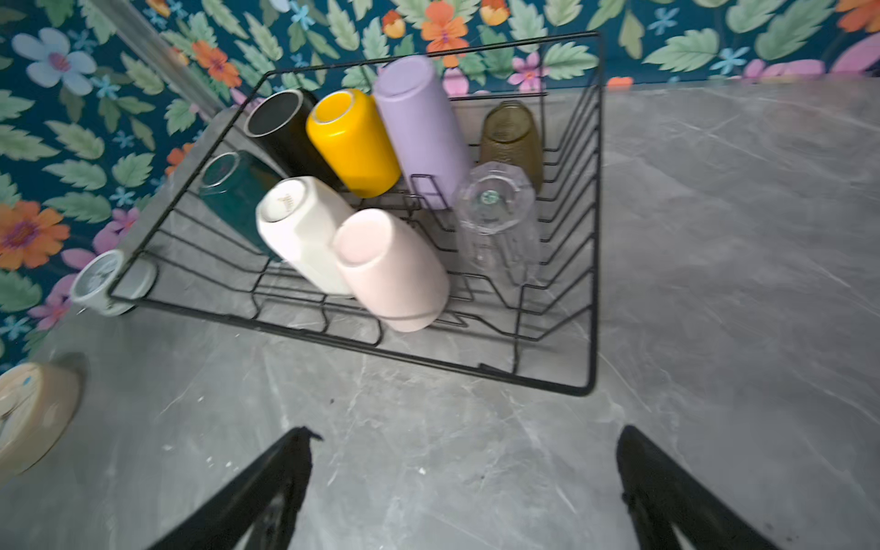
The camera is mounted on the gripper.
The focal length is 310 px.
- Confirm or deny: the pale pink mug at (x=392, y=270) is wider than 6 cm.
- Yes
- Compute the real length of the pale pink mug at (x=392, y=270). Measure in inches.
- Roughly 4.7 in at its longest.
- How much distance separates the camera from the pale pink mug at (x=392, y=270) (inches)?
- It's roughly 9.7 in from the lens.
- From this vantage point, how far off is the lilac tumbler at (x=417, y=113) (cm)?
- Somewhere near 28.0 cm.
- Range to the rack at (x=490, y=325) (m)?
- I'd estimate 0.317 m.
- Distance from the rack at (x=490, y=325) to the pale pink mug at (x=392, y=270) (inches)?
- Best guess: 4.9 in.
